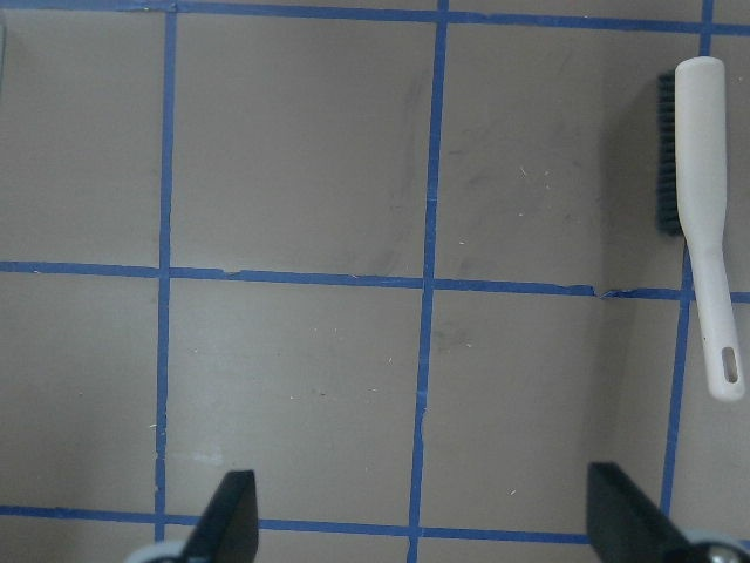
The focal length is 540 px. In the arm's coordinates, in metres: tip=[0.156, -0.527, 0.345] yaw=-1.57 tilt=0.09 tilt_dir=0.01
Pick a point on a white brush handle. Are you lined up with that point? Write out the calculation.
White brush handle: pixel (699, 76)
Where the gripper would land: (394, 341)
Gap right in the picture ~ 0.249 m
Gap up in the picture ~ 0.216 m
Picture right, in the arm's axes = (cos(yaw), sin(yaw)) = (cos(-1.57), sin(-1.57)) = (0.001, -1.000)
Picture up, in the arm's axes = (-sin(yaw), cos(yaw)) = (1.000, 0.001)
Move = gap right * picture right + gap up * picture up = 0.249 * (0.001, -1.000) + 0.216 * (1.000, 0.001) = (0.216, -0.249) m
New position = tip + move = (0.156, -0.527) + (0.216, -0.249) = (0.372, -0.776) m
Distance to move = sqrt(0.216**2 + (-0.249)**2) = 0.330 m
Lined up (within 0.02 m)? 0.330 >= 0.02, so no
